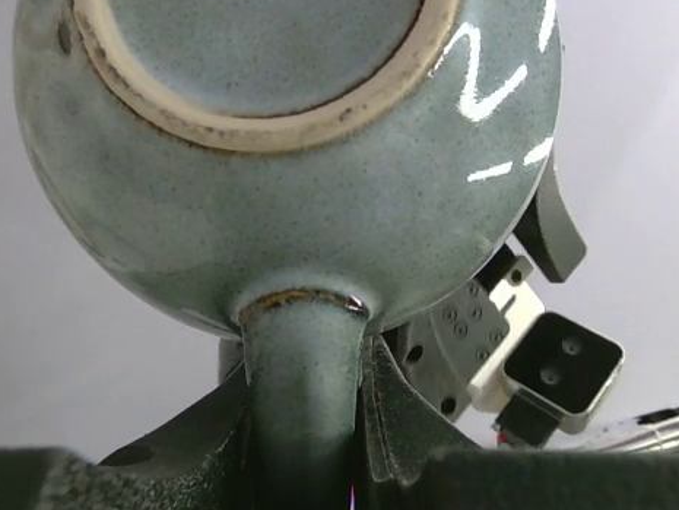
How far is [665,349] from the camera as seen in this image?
72.9cm

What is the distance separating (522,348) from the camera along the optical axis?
0.852 ft

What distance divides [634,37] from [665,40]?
0.036m

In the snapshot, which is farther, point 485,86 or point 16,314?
point 16,314

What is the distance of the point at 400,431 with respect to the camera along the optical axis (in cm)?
8.2

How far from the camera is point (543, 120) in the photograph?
9.3 centimetres

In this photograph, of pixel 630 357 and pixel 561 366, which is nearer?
pixel 561 366

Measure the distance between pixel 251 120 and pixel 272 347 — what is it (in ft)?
0.107

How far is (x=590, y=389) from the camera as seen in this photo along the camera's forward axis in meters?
0.244

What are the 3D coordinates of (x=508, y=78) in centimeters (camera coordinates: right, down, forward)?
(2.5, -2.6, 8.6)

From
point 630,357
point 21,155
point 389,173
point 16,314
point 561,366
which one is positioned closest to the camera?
point 389,173

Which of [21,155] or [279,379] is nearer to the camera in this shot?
[279,379]

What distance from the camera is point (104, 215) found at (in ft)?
0.283

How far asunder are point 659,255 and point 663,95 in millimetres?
186

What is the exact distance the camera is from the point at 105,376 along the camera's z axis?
61.5 centimetres

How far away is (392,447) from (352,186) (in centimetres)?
3.5

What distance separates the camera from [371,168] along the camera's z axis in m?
0.079

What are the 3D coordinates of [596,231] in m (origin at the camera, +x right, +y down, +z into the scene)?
(0.293, -0.026, 0.647)

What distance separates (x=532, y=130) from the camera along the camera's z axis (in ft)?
0.300

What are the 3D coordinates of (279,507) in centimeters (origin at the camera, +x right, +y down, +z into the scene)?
(-0.9, 4.0, 8.9)

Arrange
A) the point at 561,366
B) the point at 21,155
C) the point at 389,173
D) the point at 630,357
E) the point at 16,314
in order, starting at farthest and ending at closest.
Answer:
the point at 630,357 → the point at 16,314 → the point at 21,155 → the point at 561,366 → the point at 389,173

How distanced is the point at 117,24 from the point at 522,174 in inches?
2.54

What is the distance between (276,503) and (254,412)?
15 millimetres
